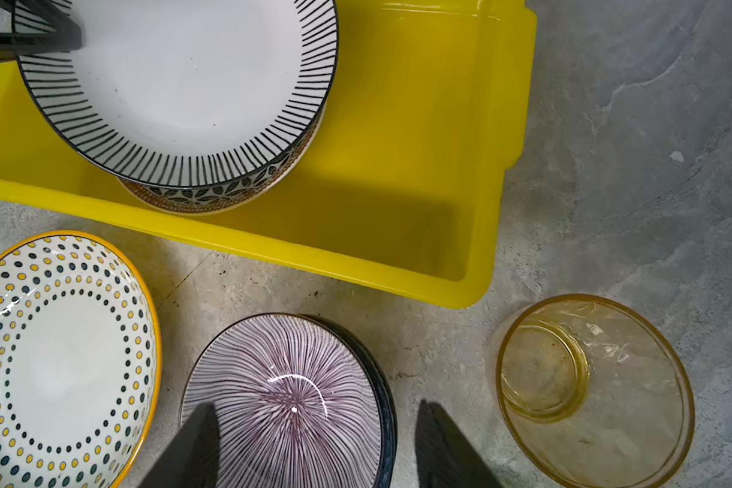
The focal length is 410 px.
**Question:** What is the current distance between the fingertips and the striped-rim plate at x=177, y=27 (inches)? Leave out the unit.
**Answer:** 10.7

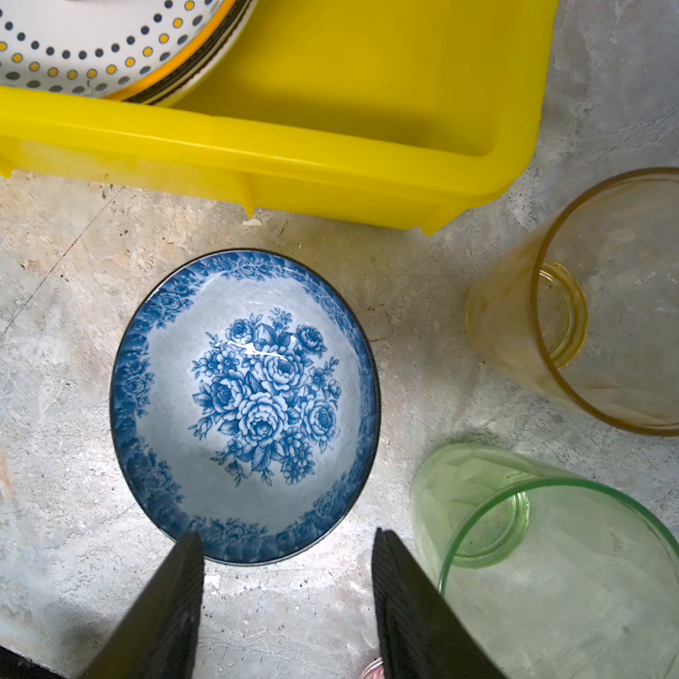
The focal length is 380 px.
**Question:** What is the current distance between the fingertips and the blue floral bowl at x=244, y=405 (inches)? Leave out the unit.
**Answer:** 4.2

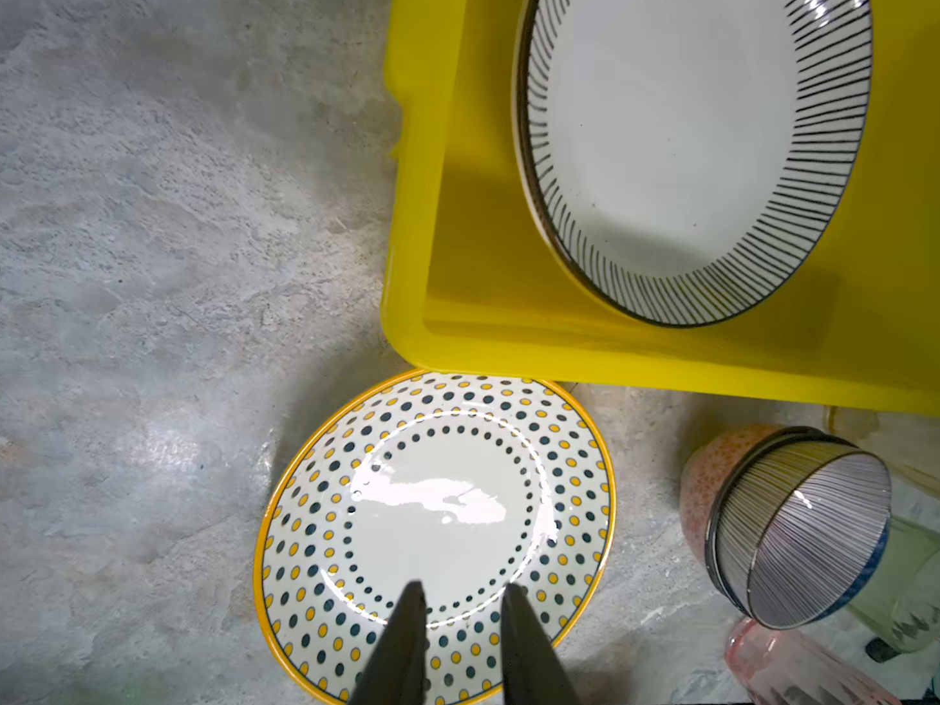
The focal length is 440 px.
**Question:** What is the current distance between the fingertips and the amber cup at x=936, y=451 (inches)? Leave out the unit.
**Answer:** 14.4

